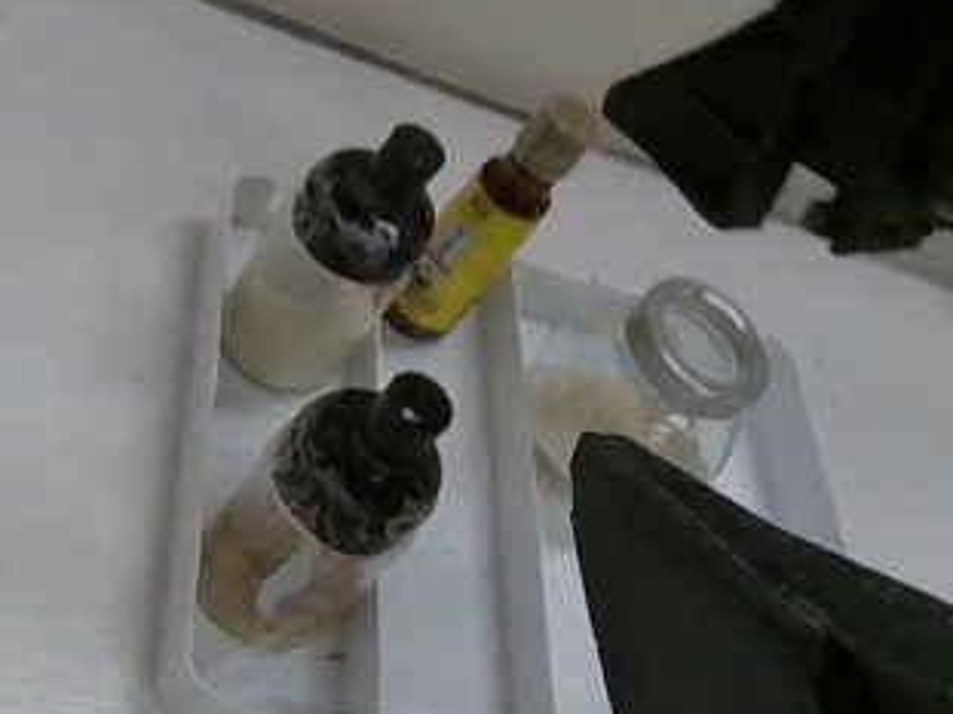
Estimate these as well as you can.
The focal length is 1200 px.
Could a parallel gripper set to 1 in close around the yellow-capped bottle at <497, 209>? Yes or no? No.
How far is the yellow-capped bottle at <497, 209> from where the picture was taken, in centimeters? 54.3
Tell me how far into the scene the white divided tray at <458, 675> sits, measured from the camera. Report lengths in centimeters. 51.3
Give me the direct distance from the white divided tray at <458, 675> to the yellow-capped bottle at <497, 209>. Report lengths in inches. 8.1
